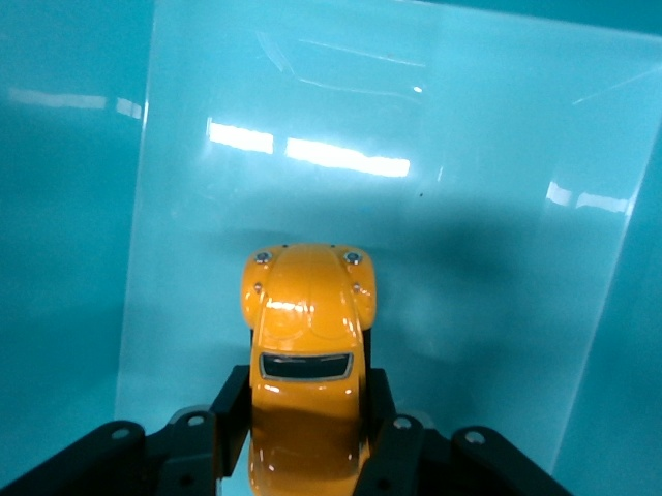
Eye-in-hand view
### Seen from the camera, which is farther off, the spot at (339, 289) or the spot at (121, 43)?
the spot at (121, 43)

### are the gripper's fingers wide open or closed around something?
they're closed around something.

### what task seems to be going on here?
the gripper seems to be moving a toy car into or out of a blue bin.

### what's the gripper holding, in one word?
car

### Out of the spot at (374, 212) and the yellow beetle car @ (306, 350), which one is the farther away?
the spot at (374, 212)

